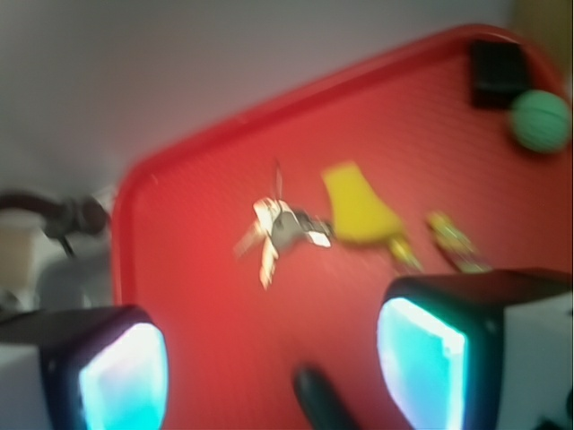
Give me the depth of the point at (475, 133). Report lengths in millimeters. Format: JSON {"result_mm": 227}
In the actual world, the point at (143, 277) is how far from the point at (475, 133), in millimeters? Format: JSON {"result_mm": 322}
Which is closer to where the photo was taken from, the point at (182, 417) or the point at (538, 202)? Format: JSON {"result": "point at (538, 202)"}
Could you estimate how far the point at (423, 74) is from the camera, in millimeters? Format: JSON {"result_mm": 253}
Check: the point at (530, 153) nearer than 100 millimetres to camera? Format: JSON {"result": false}
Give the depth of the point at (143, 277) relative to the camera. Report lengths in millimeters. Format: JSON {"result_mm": 288}
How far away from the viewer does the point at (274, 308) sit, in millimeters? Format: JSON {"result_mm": 243}
